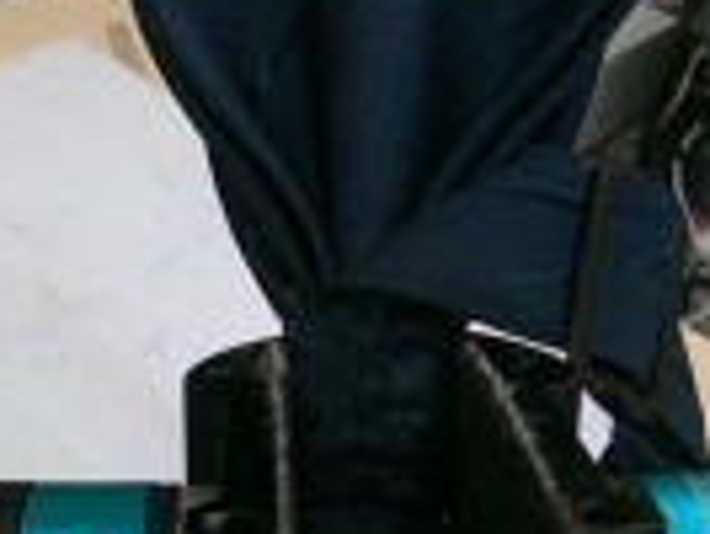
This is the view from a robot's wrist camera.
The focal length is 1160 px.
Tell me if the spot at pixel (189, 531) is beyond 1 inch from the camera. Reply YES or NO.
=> YES
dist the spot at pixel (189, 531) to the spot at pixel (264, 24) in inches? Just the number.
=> 1.7
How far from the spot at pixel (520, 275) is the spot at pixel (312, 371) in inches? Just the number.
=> 0.7
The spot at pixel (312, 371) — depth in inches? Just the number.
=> 3.8
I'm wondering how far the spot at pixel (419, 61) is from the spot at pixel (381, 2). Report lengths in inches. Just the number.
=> 0.2
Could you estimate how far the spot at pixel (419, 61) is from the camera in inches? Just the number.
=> 3.8
